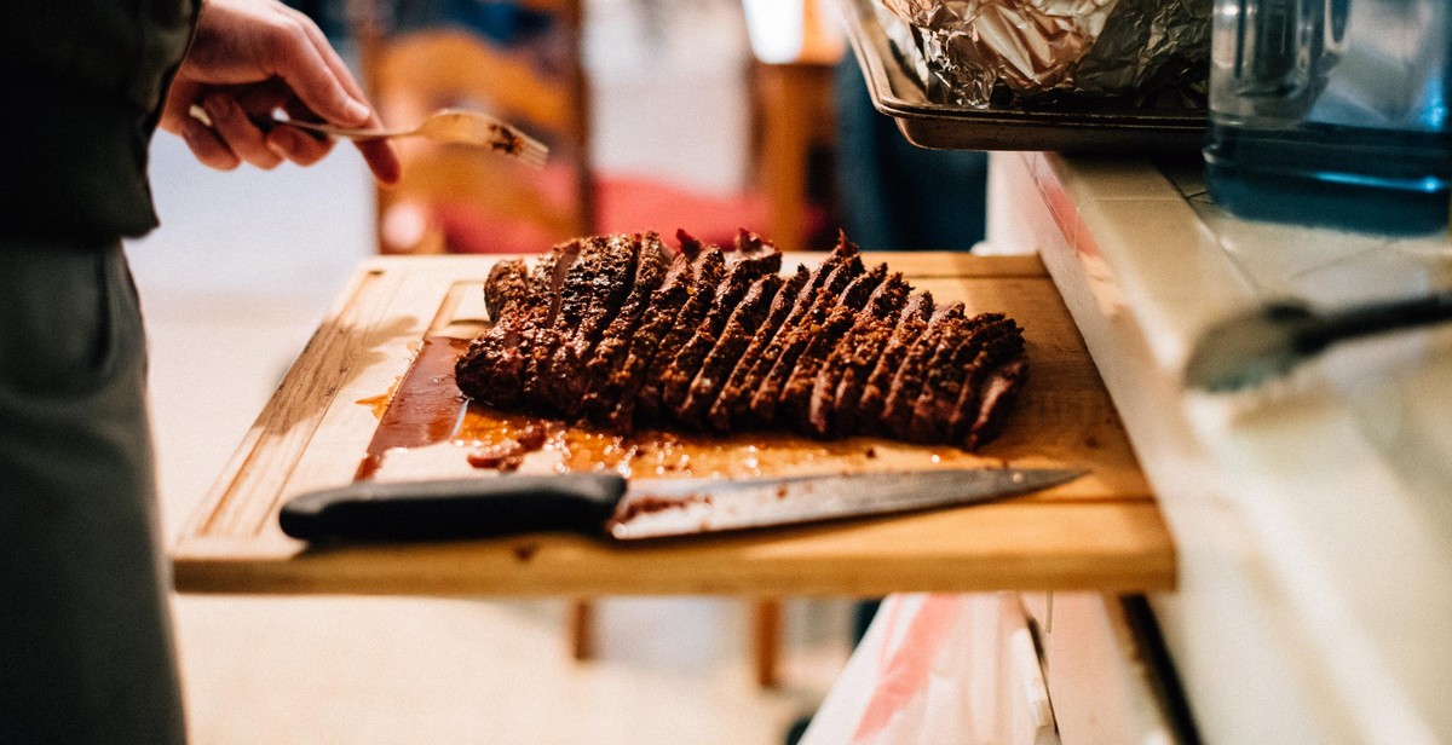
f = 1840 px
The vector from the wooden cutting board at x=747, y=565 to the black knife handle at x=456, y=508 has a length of 12 cm.
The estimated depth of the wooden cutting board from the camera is 73 cm.
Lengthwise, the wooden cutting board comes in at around 37 cm.
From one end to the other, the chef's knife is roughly 32 cm.
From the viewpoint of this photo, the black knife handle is 73 cm away.
